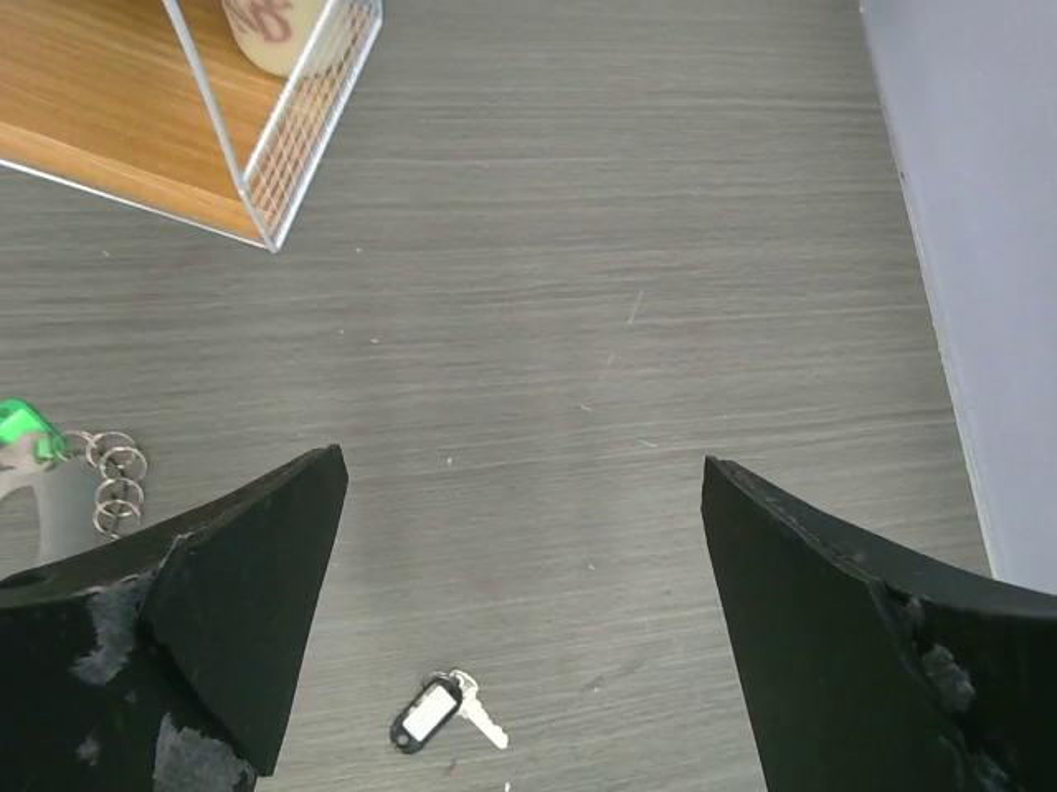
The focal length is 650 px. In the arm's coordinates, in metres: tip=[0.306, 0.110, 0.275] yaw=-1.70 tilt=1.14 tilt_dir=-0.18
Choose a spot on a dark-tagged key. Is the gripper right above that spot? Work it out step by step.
Dark-tagged key: pixel (433, 713)
Spot straight below the gripper: (476, 532)
Error right in the image ≈ -0.022 m
Error up in the image ≈ -0.102 m
Image right, in the arm's axes = (cos(yaw), sin(yaw)) = (cos(-1.70), sin(-1.70)) = (-0.129, -0.992)
Image up, in the arm's axes = (-sin(yaw), cos(yaw)) = (0.992, -0.129)
Move = error right × image right + error up × image up = -0.022 × (-0.129, -0.992) + (-0.102) × (0.992, -0.129) = (-0.098, 0.035) m
Target = tip + move = (0.306, 0.110) + (-0.098, 0.035) = (0.208, 0.145) m
Length of the move = √((-0.098)² + 0.035²) = 0.104 m
Lined up (within 0.02 m)? 0.104 ≥ 0.02, so no
